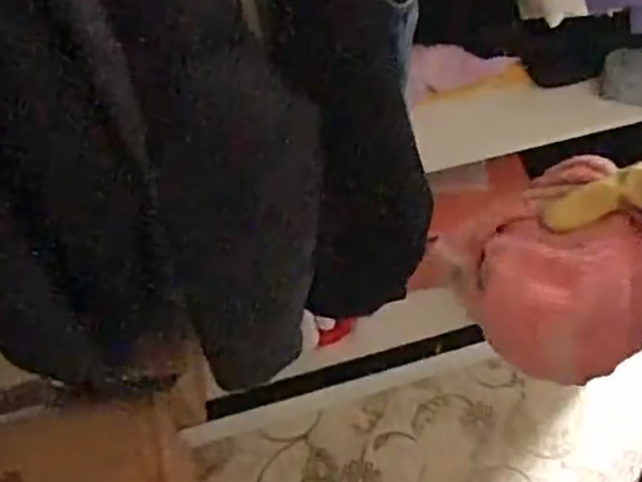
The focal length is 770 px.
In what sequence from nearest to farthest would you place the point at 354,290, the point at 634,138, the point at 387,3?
the point at 387,3 < the point at 354,290 < the point at 634,138

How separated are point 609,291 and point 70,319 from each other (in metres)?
0.735

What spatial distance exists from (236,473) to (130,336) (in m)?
0.369

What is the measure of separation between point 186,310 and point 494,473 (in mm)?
622

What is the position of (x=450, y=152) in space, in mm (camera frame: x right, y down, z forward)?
(179, -123, 1051)

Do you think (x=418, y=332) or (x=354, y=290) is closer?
(x=354, y=290)

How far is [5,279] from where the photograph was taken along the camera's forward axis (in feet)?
3.100

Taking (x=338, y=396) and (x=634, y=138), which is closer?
(x=634, y=138)

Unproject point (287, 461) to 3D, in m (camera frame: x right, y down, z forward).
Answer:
(-0.055, 0.363, 1.268)

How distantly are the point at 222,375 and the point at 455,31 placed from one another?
56.0 centimetres

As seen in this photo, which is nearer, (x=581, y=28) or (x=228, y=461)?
(x=581, y=28)

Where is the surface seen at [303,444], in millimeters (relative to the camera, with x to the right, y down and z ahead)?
(-29, 339, 1283)

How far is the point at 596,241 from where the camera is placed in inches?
18.68

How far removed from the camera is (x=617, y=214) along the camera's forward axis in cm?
47.8

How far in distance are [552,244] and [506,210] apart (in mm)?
618

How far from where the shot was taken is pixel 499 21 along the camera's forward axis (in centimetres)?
101.8

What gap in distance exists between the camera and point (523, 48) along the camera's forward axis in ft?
3.406

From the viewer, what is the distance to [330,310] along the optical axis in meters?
1.009

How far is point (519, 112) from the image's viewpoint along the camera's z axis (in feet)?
3.491

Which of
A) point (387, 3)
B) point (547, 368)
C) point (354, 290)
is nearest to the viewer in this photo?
point (547, 368)

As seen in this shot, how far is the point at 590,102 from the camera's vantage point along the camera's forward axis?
42.07 inches

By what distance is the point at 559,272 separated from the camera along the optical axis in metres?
0.464

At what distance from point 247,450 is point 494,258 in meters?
0.878
